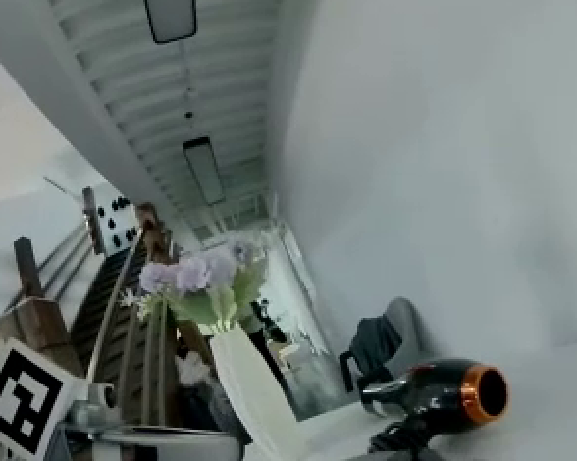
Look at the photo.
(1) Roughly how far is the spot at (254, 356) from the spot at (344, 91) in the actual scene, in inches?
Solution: Approximately 43.2 inches
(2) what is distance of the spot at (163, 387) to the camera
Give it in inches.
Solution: Approximately 79.6 inches
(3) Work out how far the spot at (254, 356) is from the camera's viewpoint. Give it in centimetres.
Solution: Approximately 41.2 centimetres
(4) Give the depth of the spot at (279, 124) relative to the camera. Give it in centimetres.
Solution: Approximately 238.3 centimetres
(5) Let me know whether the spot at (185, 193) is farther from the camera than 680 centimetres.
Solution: Nope
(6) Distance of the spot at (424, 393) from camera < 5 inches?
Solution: Nope
